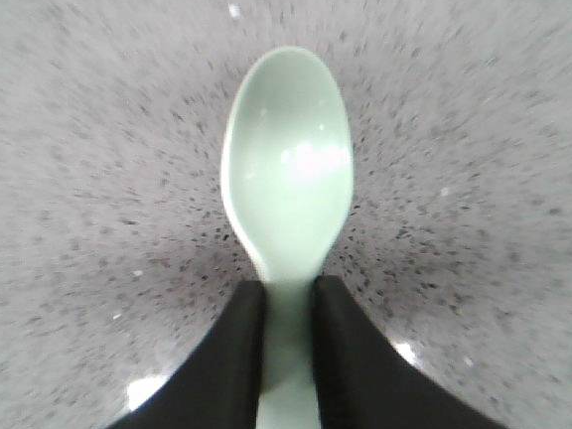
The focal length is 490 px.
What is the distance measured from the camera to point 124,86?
0.214 metres

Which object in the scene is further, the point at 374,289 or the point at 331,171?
the point at 374,289

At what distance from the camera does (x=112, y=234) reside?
21.1cm

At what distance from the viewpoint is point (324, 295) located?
108mm

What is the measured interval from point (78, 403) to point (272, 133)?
0.159 m

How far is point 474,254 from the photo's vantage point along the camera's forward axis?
207 millimetres

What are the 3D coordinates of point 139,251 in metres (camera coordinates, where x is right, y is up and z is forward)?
(-0.062, -0.016, 0.210)

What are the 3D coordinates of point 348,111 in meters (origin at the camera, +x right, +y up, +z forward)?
(0.027, 0.045, 0.211)

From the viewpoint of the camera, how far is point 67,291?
210mm

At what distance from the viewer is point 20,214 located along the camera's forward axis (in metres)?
0.213

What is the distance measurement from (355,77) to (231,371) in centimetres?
16.2

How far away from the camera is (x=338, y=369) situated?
8.8 cm

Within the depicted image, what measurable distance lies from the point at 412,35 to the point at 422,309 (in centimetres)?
11.8

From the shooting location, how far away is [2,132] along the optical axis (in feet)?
0.705

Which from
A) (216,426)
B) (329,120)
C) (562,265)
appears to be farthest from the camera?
(562,265)

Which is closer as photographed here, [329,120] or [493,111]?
[329,120]

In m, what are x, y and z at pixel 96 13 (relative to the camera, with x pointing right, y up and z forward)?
(-0.084, 0.090, 0.216)

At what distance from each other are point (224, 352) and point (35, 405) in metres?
0.163

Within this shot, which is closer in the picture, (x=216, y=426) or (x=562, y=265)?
(x=216, y=426)

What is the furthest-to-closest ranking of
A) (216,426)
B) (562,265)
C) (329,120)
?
(562,265)
(329,120)
(216,426)

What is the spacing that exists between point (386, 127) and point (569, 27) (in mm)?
90

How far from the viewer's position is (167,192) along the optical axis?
0.692ft
